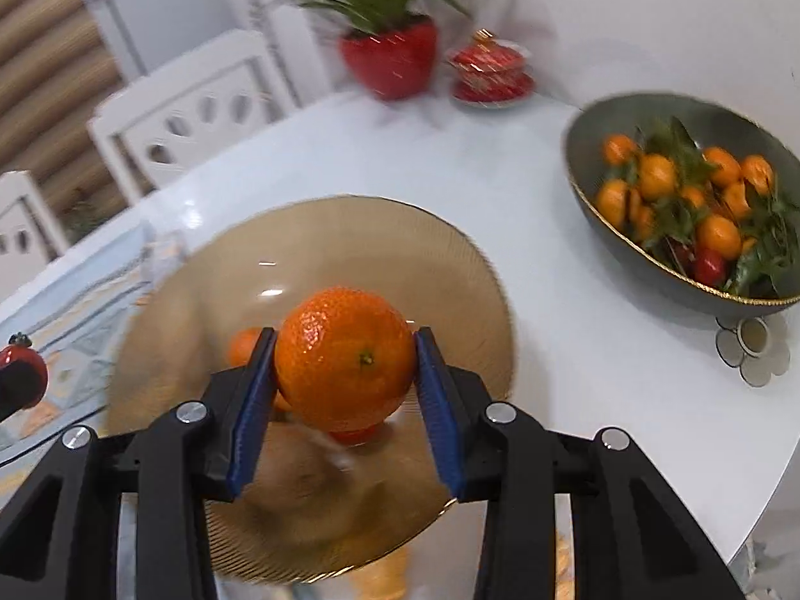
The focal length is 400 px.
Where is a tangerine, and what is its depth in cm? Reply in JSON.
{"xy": [345, 348], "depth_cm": 9.9}
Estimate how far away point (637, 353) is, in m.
0.211
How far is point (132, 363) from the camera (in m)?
0.259
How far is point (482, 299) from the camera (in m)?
0.222
